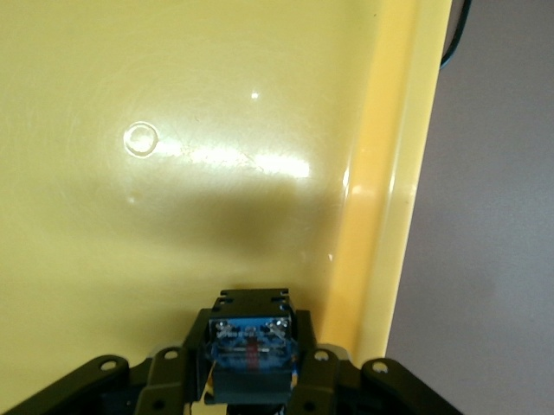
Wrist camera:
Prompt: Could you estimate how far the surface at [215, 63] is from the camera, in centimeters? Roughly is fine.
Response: ~17 cm

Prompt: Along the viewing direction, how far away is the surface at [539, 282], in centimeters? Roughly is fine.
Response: ~19 cm

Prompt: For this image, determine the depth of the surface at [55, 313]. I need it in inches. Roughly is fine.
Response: ~7 in

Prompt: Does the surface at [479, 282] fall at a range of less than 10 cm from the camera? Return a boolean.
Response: false

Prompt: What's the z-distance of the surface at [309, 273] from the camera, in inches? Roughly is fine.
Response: ~7 in

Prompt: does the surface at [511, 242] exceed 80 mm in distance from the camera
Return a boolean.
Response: true

